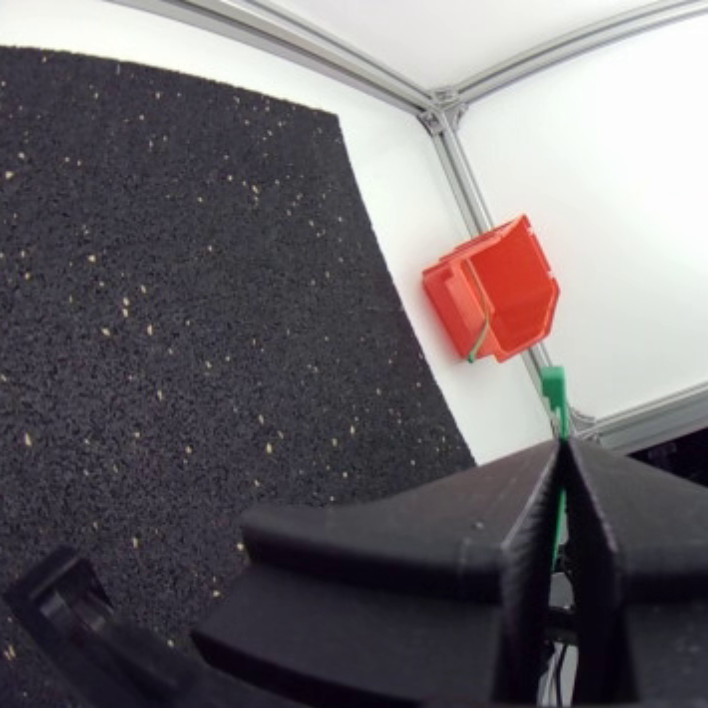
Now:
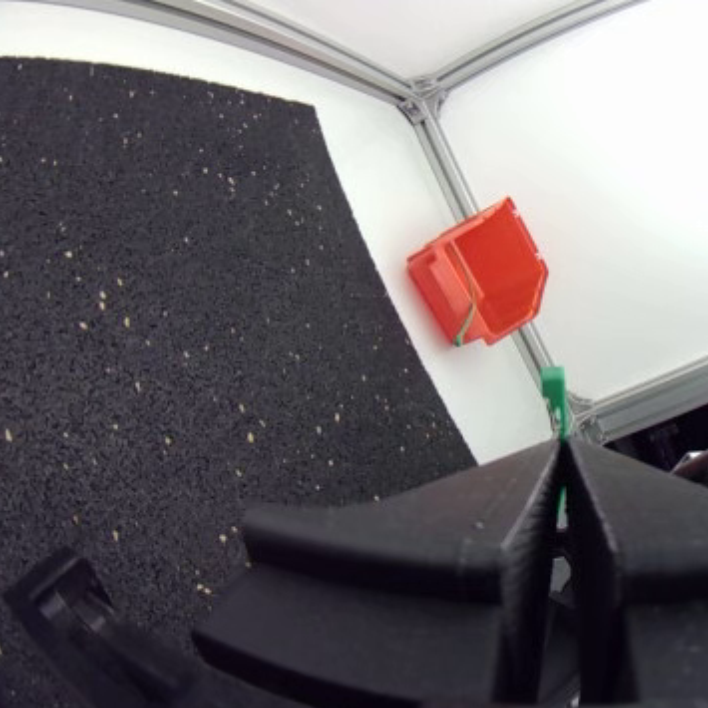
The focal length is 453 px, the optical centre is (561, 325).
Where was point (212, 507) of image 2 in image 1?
[230, 516]
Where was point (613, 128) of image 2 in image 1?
[629, 150]
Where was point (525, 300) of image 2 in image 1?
[537, 318]
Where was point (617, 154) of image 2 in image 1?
[632, 176]
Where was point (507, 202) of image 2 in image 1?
[523, 220]
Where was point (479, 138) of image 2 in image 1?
[497, 153]
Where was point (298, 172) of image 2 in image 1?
[320, 182]
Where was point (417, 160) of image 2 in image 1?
[435, 172]
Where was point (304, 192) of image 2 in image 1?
[325, 203]
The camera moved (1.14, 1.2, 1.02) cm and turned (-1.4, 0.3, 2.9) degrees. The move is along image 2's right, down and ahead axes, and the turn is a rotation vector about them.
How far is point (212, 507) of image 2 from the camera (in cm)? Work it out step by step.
Match in image 1: (230, 516)
Lens distortion: too large to triangulate
Depth by eye ≈ 18.5 cm
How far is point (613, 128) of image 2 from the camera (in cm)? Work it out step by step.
Match in image 1: (629, 150)
Lens distortion: too large to triangulate
Depth by eye ≈ 76.3 cm
